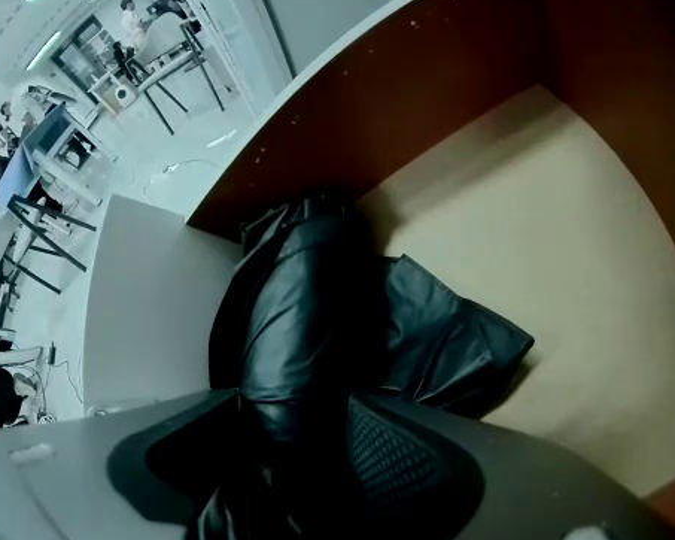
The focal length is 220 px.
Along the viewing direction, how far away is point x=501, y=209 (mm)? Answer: 120 millimeters
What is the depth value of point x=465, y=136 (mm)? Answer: 137 millimeters
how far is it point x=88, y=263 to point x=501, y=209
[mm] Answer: 1837 millimeters
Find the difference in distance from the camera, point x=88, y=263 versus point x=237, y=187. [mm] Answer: 775 millimeters
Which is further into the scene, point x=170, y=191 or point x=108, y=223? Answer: point x=170, y=191
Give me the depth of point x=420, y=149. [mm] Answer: 150 millimeters
